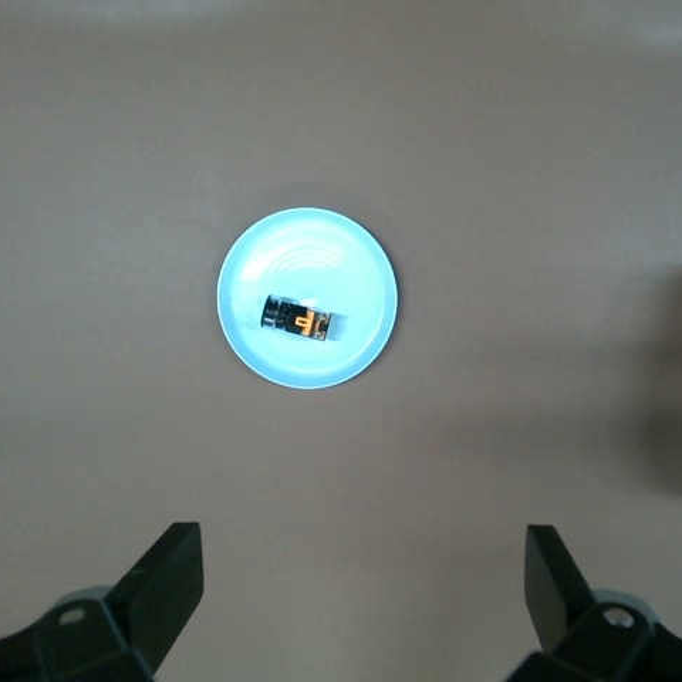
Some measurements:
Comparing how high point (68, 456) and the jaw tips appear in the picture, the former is higher.
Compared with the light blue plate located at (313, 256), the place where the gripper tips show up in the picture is lower.
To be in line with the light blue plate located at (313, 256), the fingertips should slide 79 mm left.
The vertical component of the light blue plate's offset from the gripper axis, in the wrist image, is 120 mm up.
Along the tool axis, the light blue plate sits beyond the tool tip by 421 mm.
